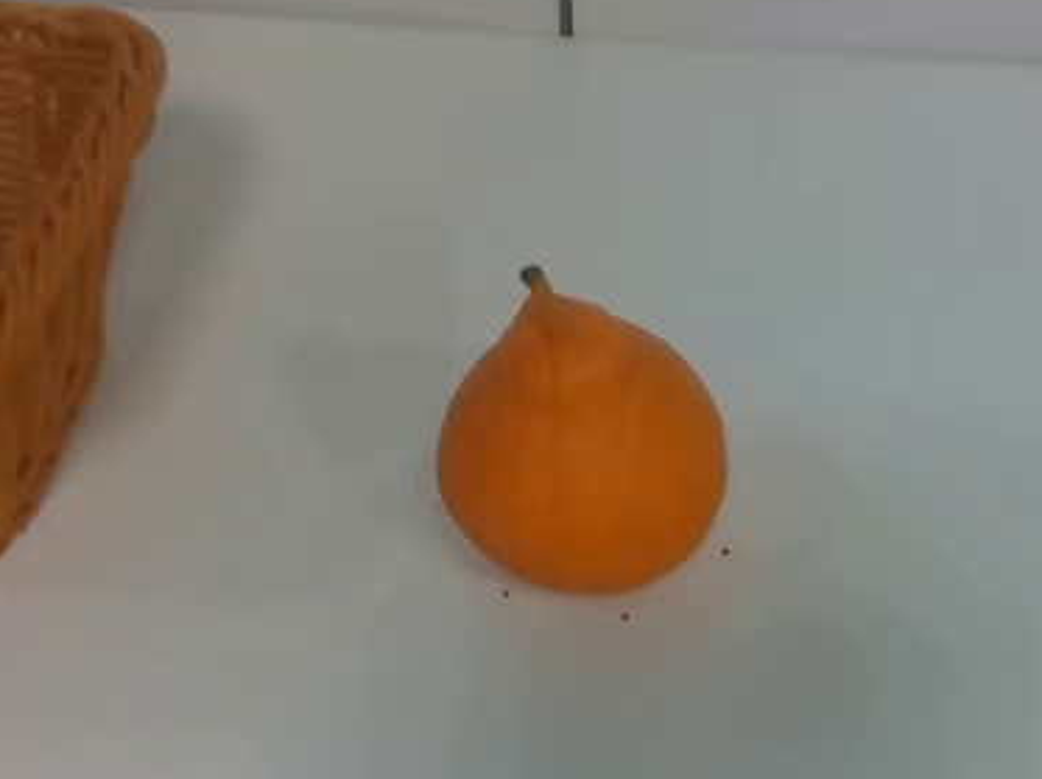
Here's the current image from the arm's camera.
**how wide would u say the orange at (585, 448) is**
approx. 3.2 in

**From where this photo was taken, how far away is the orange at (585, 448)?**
approx. 17.6 in

